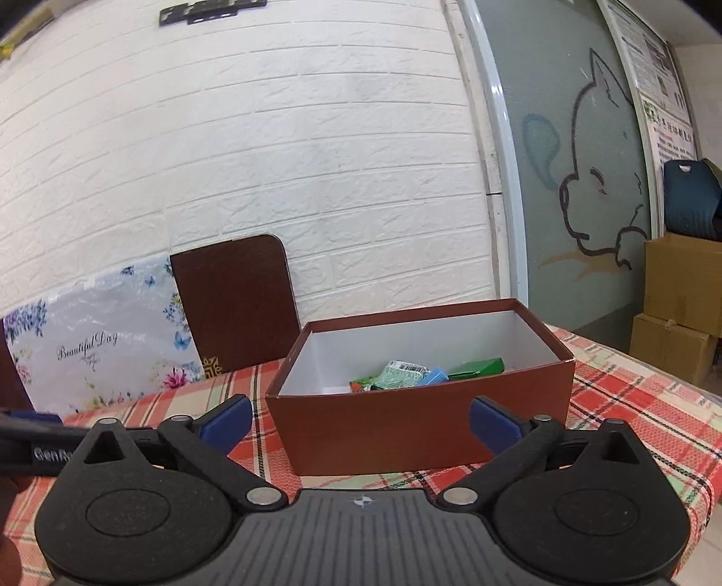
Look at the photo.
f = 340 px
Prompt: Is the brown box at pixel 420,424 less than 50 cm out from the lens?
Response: yes

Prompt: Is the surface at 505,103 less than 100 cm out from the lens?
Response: yes

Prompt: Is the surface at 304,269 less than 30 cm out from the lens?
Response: no

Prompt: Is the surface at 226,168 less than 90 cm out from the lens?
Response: yes

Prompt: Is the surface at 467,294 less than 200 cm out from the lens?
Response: yes

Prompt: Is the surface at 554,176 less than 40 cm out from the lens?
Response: no

